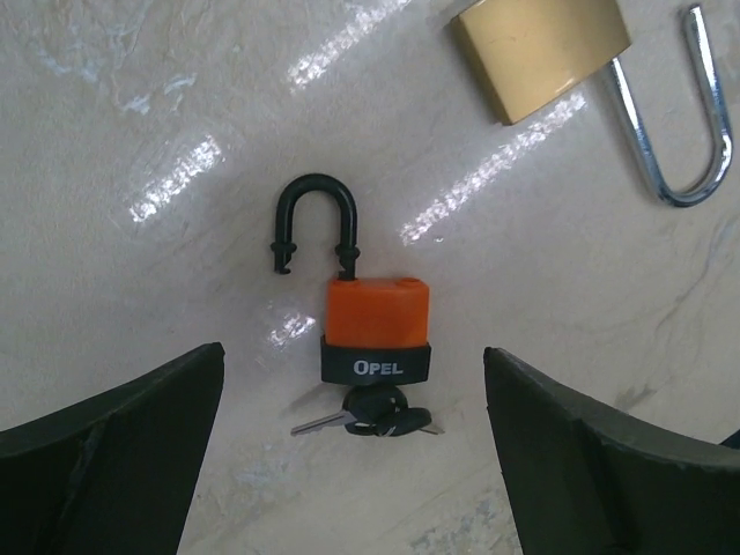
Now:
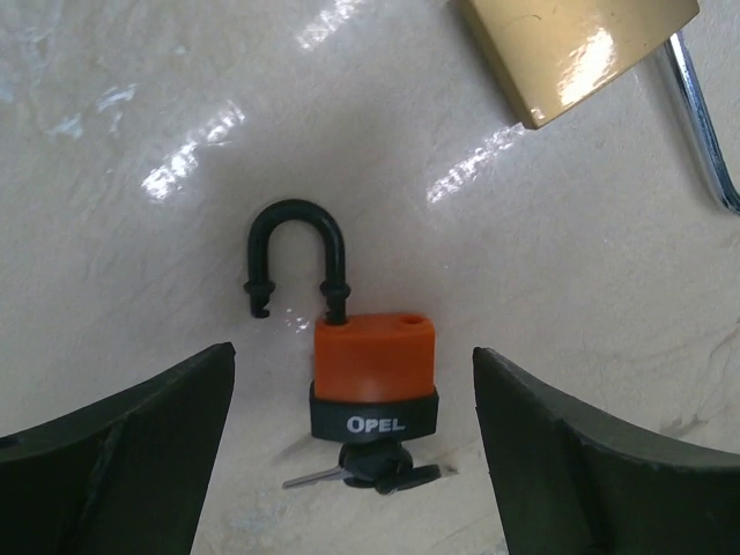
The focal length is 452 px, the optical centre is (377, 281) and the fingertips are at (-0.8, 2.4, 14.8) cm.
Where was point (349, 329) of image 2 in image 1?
[358, 284]
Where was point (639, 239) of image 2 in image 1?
[595, 225]
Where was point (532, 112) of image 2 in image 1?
[508, 111]
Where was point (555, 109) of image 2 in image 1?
[526, 109]
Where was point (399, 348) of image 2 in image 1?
[400, 301]
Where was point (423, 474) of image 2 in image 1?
[417, 416]
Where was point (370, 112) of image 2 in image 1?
[382, 107]
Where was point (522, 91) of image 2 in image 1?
[500, 94]
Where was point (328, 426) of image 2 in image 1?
[337, 368]
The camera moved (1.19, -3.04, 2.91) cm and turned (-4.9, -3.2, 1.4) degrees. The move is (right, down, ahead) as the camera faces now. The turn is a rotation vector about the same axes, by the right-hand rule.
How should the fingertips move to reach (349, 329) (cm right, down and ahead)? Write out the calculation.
Match in image 1: (358, 284)
Lens distortion: small
With the camera's turn undone = (358, 284) rotated by (4.9, 3.2, -1.4) degrees = (383, 245)
Shift in y = 245 − 329 = -84 px
Pixels from centre = 245 − 281 = -36 px
Depth = (focal length × move down − pixels from centre × move ahead) ÷ shift = (452 × (-3.04) − (-36) × 2.91) ÷ (-84) = (-1374.08 − (-104.76)) ÷ (-84) = -1269.32 ÷ (-84) = 15.1 cm
Right of the camera = (x − centre x) × depth ÷ focal length = (349 − 377) × 15.1 ÷ 452 = -0.9 cm
Down from the camera = (y − centre y) × depth ÷ focal length = (329 − 281) × 15.1 ÷ 452 = 1.6 cm
From the fingertips = (right, down, depth) − fingertips = (-0.9, 1.6, 15.1) − (-0.8, 2.4, 14.8) = (-0.1, -0.8, 0.3) cm
Would closing now pinch that exact spot? maybe
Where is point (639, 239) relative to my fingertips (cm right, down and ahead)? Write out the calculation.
Match in image 1: (595, 225)
Lens distortion: small
With the camera's turn undone = (595, 225) rotated by (4.9, 3.2, -1.4) degrees = (629, 177)
Shift in y = 177 − 239 = -62 px
Pixels from centre = 177 − 281 = -104 px
Depth = (focal length × move down − pixels from centre × move ahead) ÷ shift = (452 × (-3.04) − (-104) × 2.91) ÷ (-62) = (-1374.08 − (-302.64)) ÷ (-62) = -1071.44 ÷ (-62) = 17.3 cm
Right of the camera ≈ 10.2 cm
Down from the camera ≈ -1.6 cm
From the fingertips = (right, down, depth) − fingertips = (10.2, -1.6, 17.3) − (-0.8, 2.4, 14.8) = (11.0, -4.0, 2.5) cm
Would closing now pinch that exact spot? no
